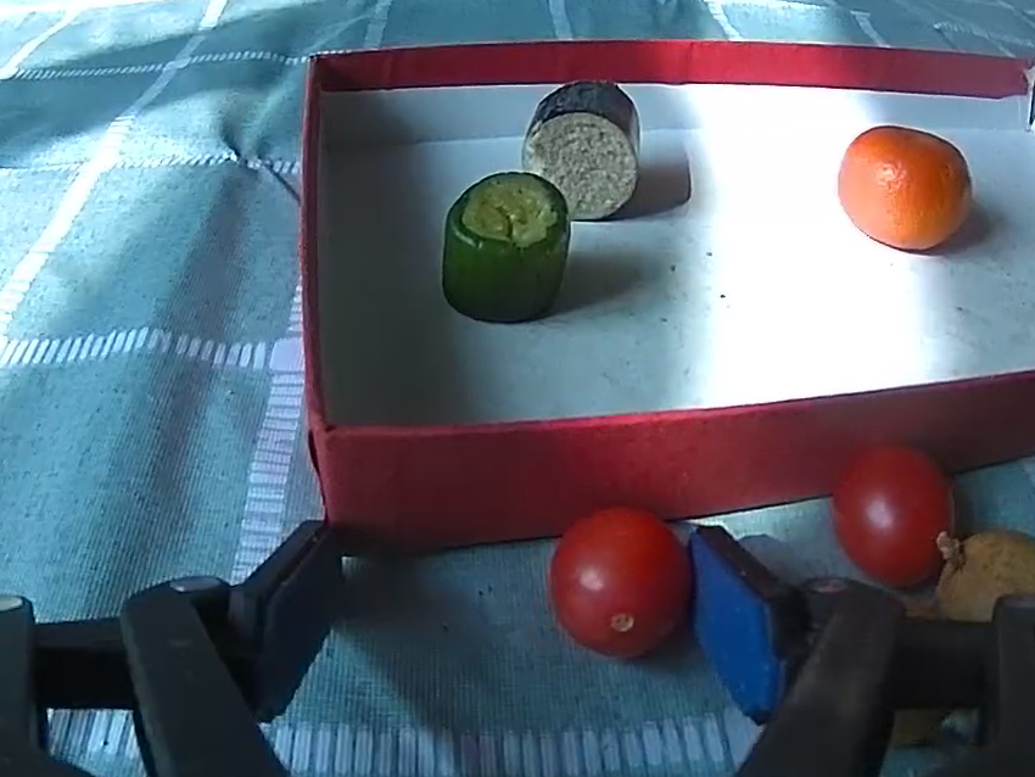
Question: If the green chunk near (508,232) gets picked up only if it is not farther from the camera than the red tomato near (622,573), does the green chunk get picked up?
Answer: No

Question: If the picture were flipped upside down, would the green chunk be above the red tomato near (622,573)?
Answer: No

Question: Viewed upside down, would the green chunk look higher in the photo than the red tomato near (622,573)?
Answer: No

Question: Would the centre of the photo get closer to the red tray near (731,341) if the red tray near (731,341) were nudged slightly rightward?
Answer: No

